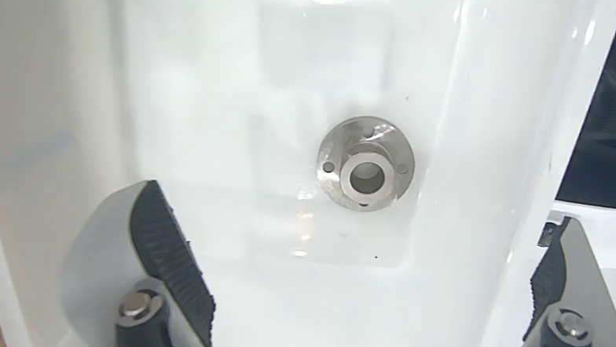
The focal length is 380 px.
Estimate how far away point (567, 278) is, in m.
0.096
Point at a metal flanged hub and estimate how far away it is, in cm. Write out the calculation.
Pixel: (365, 165)
Endpoints: (325, 191), (404, 137)
Size in pixels = sqrt((404 - 325)^2 + (191 - 137)^2) = 96 px
Actual size ≈ 5.5 cm
Distance = focal length * actual size / size in pixels = 380 * 5.5 / 96 = 21.8 cm
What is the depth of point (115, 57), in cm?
19.4
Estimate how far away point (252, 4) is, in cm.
18.6
